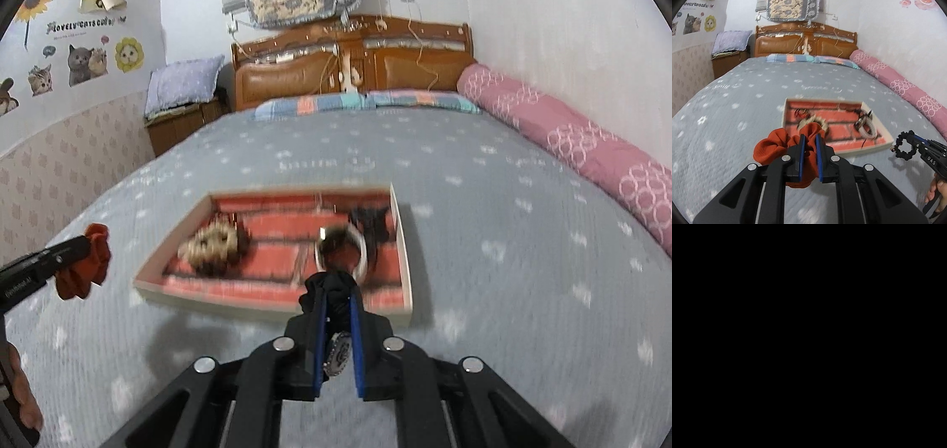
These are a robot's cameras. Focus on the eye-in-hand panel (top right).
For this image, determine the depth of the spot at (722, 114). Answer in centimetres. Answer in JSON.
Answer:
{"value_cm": 32.5}
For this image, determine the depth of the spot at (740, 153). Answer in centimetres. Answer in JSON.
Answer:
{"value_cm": 22.3}
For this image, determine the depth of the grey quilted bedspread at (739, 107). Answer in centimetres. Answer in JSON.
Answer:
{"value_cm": 38.0}
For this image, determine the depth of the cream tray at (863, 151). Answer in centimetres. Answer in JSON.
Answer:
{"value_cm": 24.8}
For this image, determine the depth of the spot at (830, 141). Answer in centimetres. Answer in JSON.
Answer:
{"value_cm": 29.6}
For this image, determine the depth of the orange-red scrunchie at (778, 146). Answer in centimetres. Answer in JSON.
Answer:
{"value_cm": 12.3}
